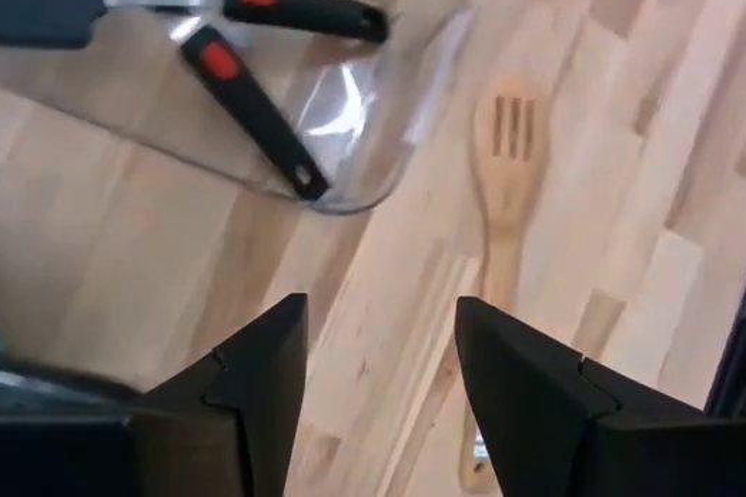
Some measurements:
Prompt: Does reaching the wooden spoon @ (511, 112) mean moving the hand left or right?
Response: right

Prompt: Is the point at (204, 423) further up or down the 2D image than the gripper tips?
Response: down

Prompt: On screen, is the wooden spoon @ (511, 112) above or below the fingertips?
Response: above

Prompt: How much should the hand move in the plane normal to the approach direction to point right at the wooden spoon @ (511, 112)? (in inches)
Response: right 4.4; up 1.2

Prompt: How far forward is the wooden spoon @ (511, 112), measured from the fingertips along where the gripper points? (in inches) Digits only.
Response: 9.9

